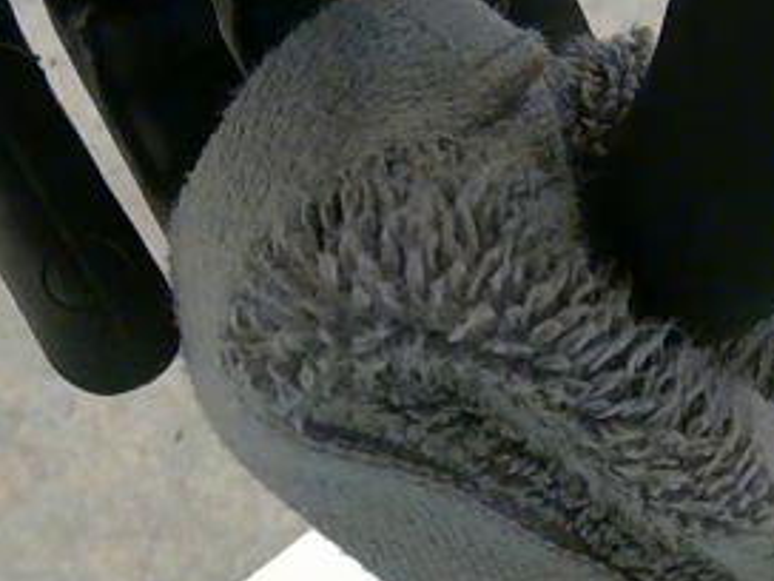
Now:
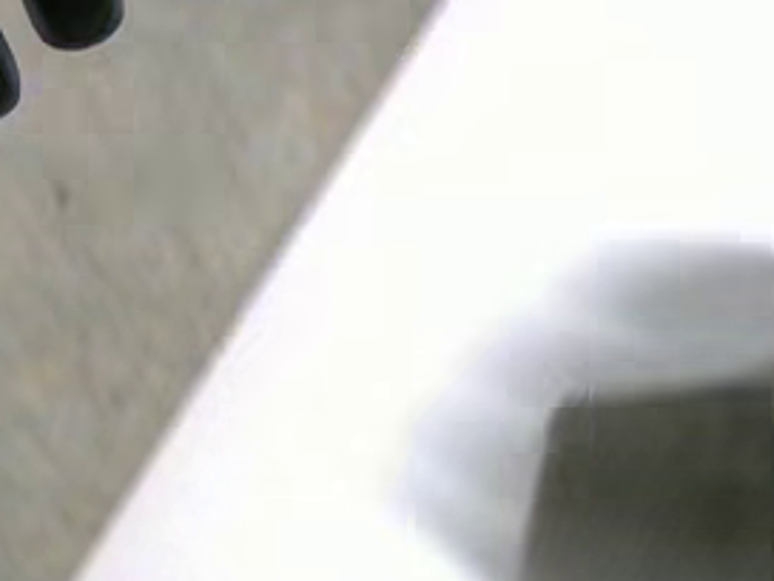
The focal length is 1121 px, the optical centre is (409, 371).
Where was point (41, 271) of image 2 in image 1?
[143, 482]
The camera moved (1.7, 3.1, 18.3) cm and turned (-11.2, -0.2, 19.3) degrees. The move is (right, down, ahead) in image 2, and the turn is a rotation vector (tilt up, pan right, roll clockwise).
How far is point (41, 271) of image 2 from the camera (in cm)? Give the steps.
In image 1: (143, 482)
Lens distortion: small
With the camera's turn undone = (143, 482) rotated by (11.2, 0.2, -19.3) degrees = (164, 347)
Disparity in x = 164 − 41 = 123 px
Pixels from centre = 164 − 409 = -245 px
Depth = (focal length × move right − pixels from centre × move ahead) / disparity = (1121 × 1.7 − (-245) × 18.3) / 123 = (1905.7 − (-4483.5)) / 123 = 6389.2 / 123 = 51.9 cm
